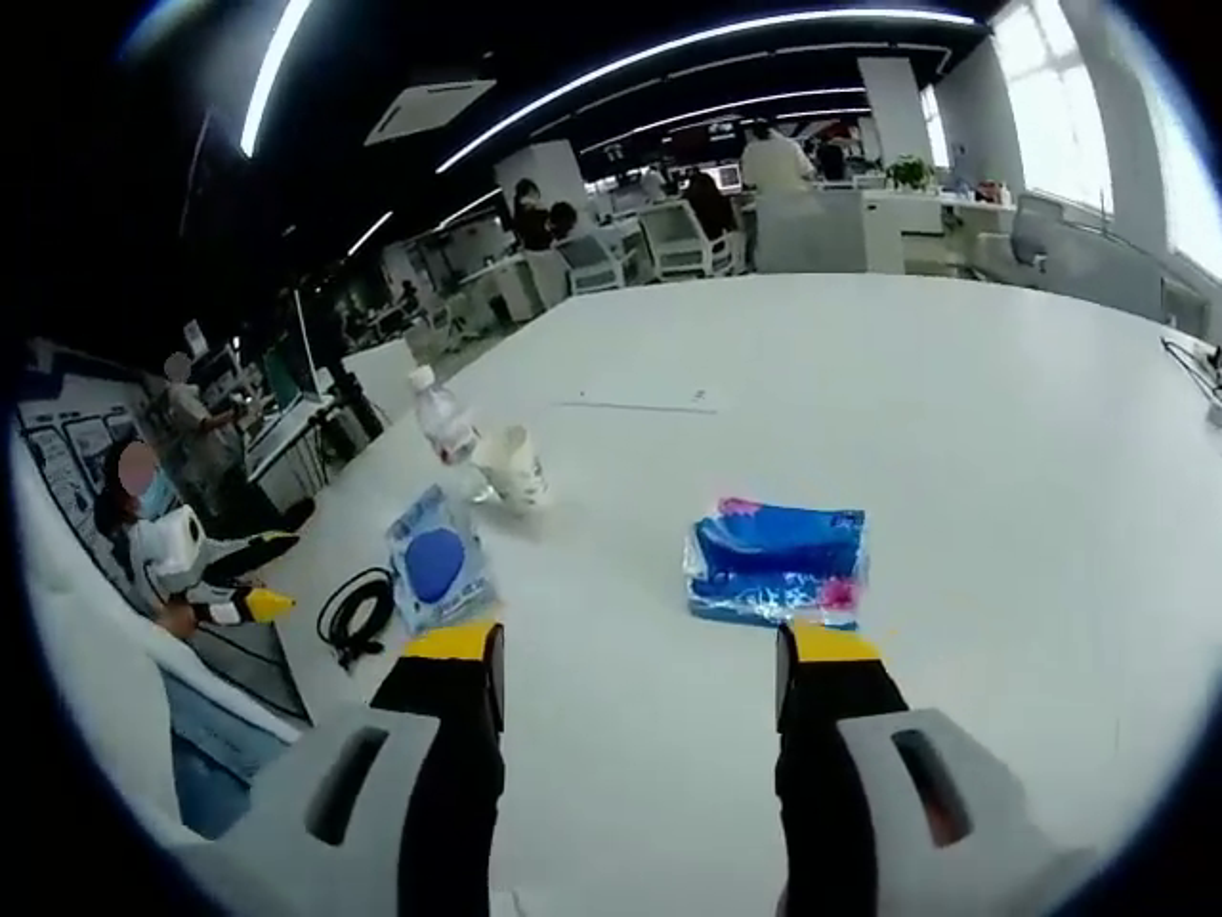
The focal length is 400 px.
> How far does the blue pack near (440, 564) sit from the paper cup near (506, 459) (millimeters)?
139
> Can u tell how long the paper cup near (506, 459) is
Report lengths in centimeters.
9.0
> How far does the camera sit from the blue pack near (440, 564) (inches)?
15.1
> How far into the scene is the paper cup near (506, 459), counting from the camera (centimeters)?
39.5
